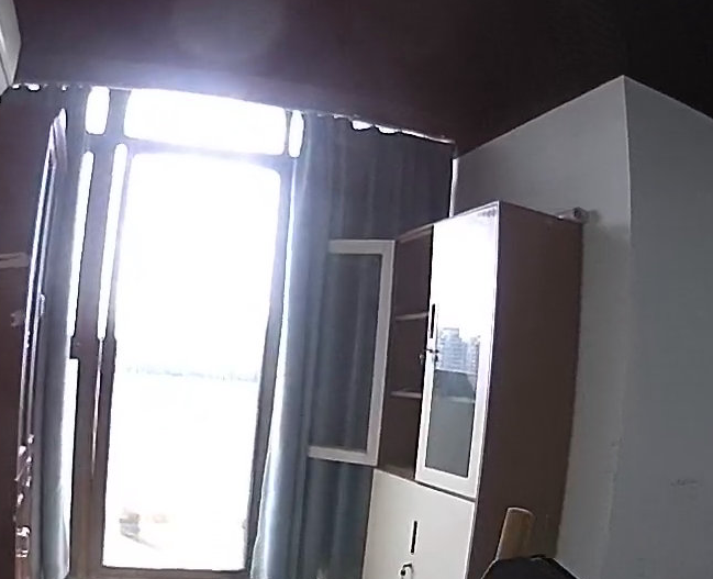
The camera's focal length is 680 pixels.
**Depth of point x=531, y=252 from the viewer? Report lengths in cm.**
246.0

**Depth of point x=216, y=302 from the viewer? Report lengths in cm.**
330.1

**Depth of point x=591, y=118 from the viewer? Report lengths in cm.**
259.4

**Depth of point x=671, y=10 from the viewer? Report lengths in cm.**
263.1

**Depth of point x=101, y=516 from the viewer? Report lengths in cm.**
296.5

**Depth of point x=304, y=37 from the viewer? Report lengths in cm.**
300.4

